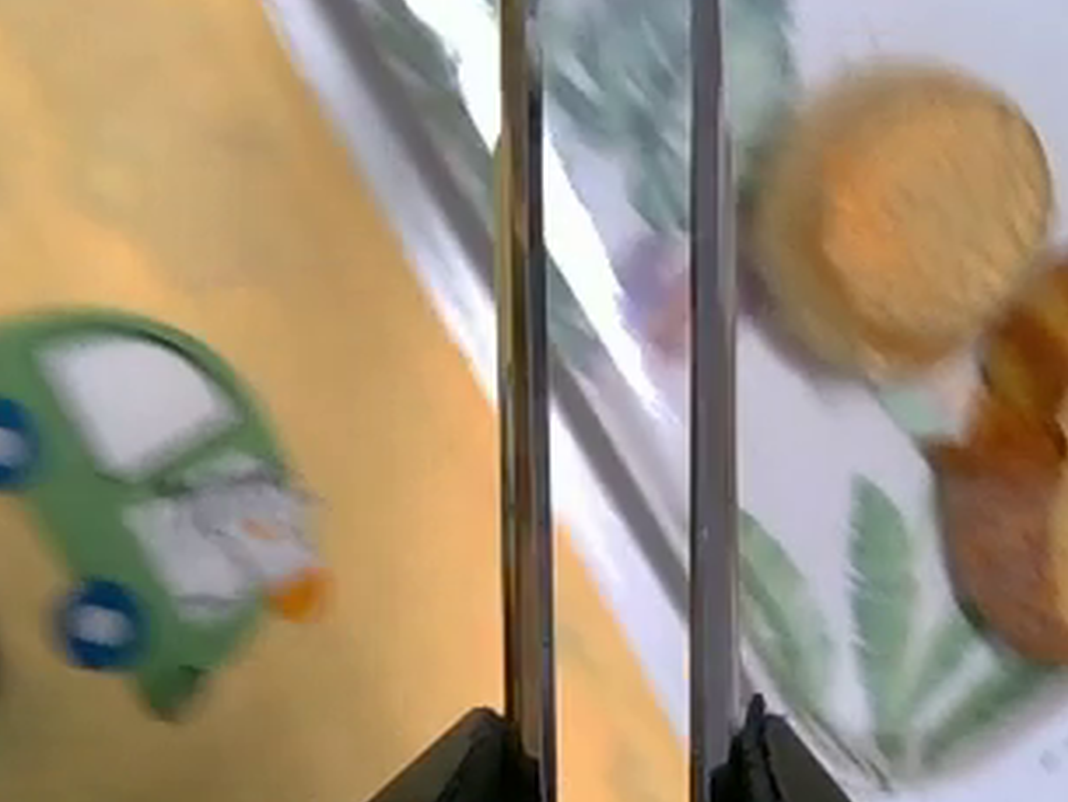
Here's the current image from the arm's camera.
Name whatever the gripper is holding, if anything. Nothing that can be seen.
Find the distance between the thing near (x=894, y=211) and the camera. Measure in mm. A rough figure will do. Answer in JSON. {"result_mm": 286}
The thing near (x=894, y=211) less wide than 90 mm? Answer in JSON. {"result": true}
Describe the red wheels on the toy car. The toy car's wheels are blue with pale centres, not red.
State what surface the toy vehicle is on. The green toy car is on a yellow-orange surface.
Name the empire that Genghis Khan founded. Genghis Khan founded the Mongol Empire.
